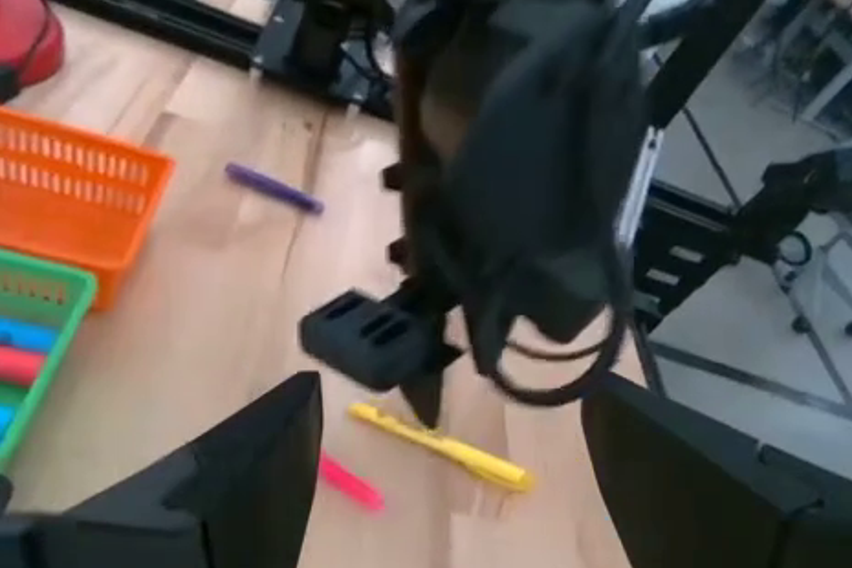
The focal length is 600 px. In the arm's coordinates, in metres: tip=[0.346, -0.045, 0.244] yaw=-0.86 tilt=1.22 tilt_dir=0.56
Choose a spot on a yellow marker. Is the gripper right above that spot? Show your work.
Yellow marker: pixel (442, 444)
Where the gripper would land: below the picture
Error right in the picture ≈ 0.107 m
Error up in the picture ≈ 0.165 m
Picture right, in the arm's axes = (cos(yaw), sin(yaw)) = (cos(-0.86), sin(-0.86)) = (0.652, -0.758)
Picture up, in the arm's axes = (-sin(yaw), cos(yaw)) = (0.758, 0.652)
Move = error right * picture right + error up * picture up = 0.107 * (0.652, -0.758) + 0.165 * (0.758, 0.652) = (0.195, 0.026) m
New position = tip + move = (0.346, -0.045) + (0.195, 0.026) = (0.541, -0.019) m
Length of the move = sqrt(0.195^2 + 0.026^2) = 0.197 m
Lined up (within 0.02 m)? 0.197 >= 0.02, so no
